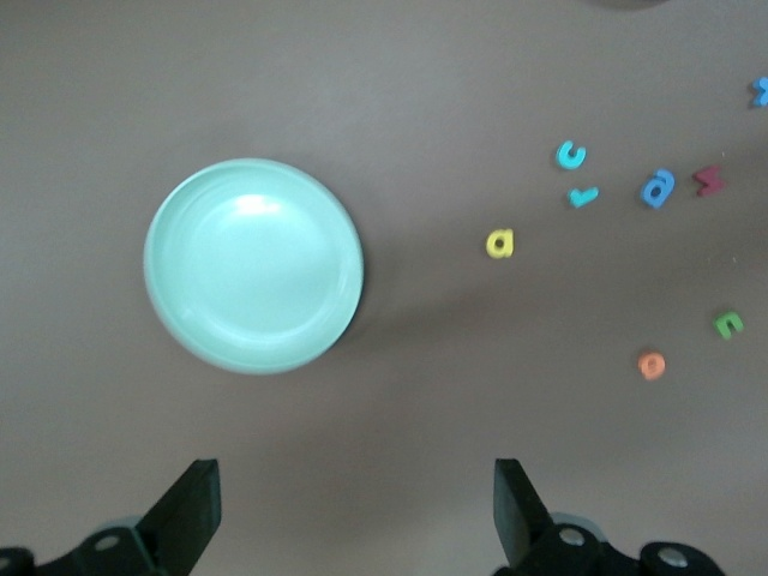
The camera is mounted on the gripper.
Input: how far in front of the tool tip is the green plate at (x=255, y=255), along the approach
A) 28.5 cm B) 16.2 cm C) 9.2 cm D) 50.2 cm
Output: A
Input: lateral offset of the green plate from the gripper fingers?
A) 11.6 cm right B) 11.6 cm left
Output: B
Input: Which one, up or down in the camera frame, makes the tool point straight at the green plate?
A) down B) up
Output: B
